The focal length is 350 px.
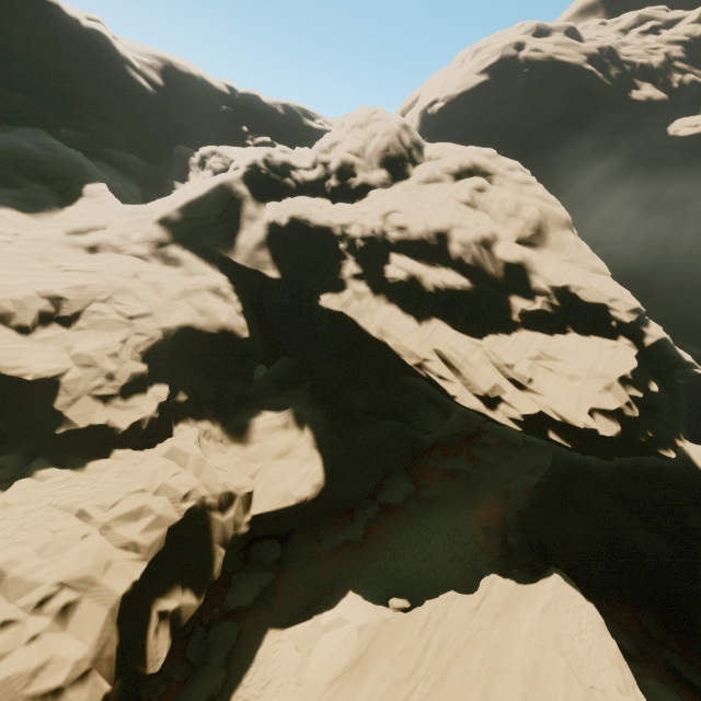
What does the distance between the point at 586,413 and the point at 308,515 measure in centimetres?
1655

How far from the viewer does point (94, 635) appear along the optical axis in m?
11.3

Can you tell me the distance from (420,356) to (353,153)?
21.1 metres

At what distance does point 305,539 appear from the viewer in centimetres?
2177

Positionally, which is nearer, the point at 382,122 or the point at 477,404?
the point at 477,404

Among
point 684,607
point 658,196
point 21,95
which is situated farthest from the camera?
point 658,196

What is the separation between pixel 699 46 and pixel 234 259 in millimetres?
85910

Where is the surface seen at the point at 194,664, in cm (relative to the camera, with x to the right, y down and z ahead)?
(-666, 1338, 1495)

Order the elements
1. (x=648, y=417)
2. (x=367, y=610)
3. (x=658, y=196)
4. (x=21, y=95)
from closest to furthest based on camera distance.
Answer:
(x=648, y=417) → (x=367, y=610) → (x=21, y=95) → (x=658, y=196)

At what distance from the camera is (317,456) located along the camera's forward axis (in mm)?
22547

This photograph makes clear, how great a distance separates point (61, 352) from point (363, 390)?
17.0 meters

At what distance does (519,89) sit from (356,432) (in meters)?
64.9

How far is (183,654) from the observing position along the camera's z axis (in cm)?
1505

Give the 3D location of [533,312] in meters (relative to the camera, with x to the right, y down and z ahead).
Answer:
(10.80, -2.23, 20.64)

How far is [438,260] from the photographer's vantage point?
74.7 ft

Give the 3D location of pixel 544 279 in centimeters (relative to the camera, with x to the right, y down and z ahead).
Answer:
(1164, -423, 2098)

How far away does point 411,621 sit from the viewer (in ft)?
51.8

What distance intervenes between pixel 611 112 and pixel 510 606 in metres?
70.7

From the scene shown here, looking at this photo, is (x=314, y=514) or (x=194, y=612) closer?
(x=194, y=612)

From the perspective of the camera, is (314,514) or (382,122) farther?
(382,122)

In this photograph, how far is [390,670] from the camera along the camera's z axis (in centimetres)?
1398

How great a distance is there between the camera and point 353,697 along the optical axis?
1387 centimetres

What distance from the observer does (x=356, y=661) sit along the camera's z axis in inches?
620
